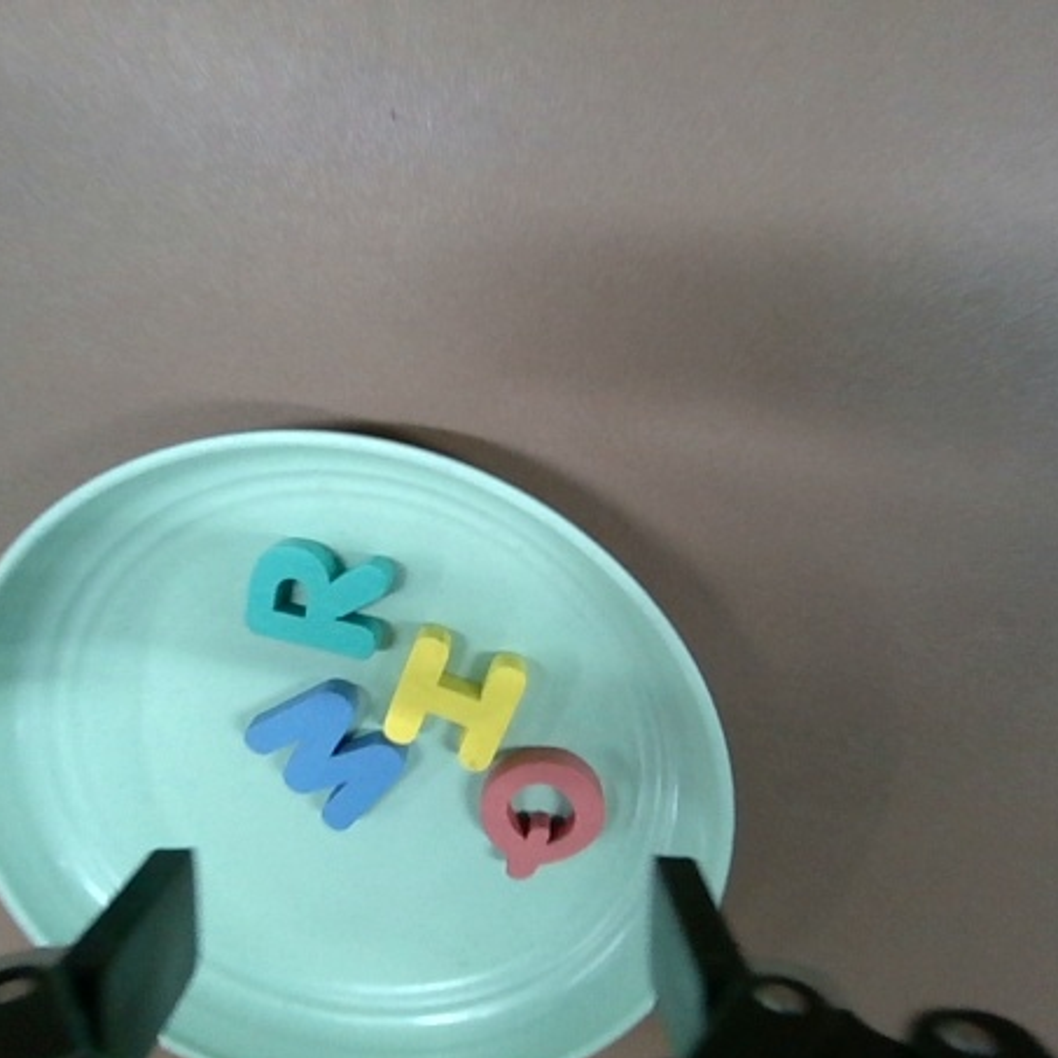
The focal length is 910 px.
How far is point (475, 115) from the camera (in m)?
0.191
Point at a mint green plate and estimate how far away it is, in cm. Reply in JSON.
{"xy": [384, 970], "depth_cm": 26.8}
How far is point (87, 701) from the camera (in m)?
0.244
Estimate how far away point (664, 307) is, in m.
0.201
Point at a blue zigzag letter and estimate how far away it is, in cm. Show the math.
Pixel: (363, 769)
Opposite edges: (286, 700), (380, 794)
Apparent size = √((380 - 286)² + (794 - 700)²) = 133 px
Actual size ≈ 3.6 cm
Depth = focal length · actual size / apparent size = 910 · 3.6 / 133 = 24.6 cm
